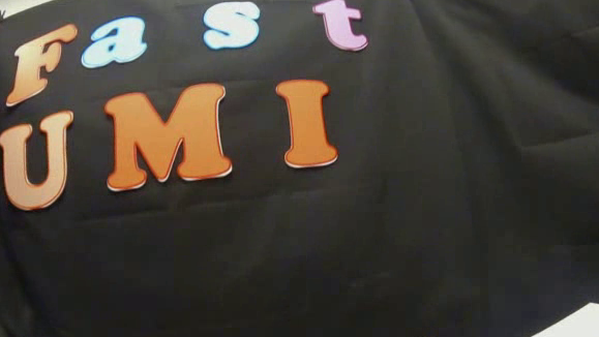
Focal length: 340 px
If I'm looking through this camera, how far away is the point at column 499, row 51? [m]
Approx. 1.134 meters.

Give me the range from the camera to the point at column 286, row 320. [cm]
Approx. 97.5 centimeters.

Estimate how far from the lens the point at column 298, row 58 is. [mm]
Approx. 1220 millimeters.

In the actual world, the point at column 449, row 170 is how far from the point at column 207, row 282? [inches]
Approx. 38.7 inches.

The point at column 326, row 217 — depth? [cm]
Approx. 108.5 centimeters.

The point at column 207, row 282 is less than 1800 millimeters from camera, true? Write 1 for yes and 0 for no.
1

